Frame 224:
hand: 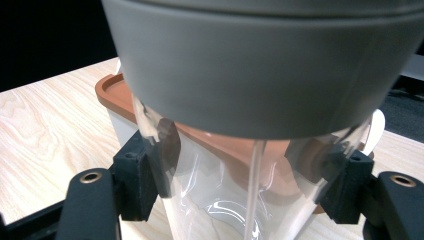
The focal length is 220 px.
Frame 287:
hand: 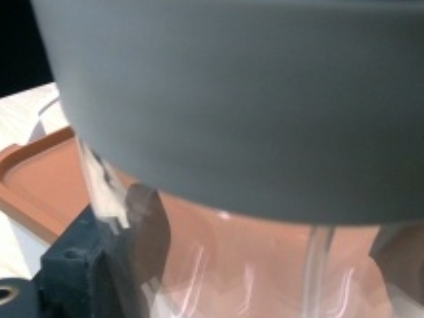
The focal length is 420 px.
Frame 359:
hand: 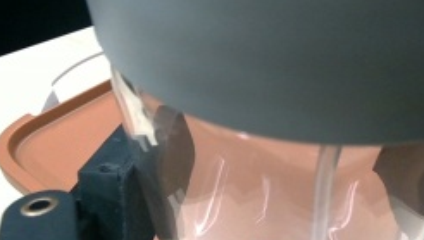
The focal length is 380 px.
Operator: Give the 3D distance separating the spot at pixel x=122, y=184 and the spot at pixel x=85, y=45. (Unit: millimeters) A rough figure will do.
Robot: 503
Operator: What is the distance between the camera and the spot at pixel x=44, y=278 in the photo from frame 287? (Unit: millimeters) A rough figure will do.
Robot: 73
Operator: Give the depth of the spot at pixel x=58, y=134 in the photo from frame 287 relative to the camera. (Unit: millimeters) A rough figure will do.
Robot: 277
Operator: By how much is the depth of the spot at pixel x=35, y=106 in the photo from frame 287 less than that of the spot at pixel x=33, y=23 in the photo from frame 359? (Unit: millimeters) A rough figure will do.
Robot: 461
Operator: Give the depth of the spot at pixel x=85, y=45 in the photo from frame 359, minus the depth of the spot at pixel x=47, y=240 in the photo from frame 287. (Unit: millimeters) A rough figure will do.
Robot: 329
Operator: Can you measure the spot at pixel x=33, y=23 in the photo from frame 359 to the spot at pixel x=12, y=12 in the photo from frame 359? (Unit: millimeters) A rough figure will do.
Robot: 52
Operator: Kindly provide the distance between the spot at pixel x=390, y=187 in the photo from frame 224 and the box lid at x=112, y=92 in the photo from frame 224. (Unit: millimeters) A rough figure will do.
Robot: 244
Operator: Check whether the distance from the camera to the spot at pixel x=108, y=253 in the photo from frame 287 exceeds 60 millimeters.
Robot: Yep.
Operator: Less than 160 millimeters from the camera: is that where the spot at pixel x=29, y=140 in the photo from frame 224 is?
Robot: Nope.
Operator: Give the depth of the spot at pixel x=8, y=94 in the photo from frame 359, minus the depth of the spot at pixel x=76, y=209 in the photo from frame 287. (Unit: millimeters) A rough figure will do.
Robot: 214
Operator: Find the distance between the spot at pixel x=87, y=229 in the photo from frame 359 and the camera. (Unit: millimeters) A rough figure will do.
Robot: 73
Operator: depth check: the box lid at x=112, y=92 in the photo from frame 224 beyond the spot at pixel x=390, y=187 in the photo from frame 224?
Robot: Yep.
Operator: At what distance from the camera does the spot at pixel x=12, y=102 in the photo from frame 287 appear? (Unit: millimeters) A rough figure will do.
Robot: 532
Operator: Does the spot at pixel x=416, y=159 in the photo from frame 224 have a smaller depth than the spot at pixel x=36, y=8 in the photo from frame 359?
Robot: Yep.
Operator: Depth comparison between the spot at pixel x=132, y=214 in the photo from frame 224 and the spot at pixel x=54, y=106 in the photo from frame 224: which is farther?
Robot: spot at pixel x=54, y=106 in the photo from frame 224
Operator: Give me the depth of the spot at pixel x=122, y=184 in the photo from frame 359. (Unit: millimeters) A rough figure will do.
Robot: 74
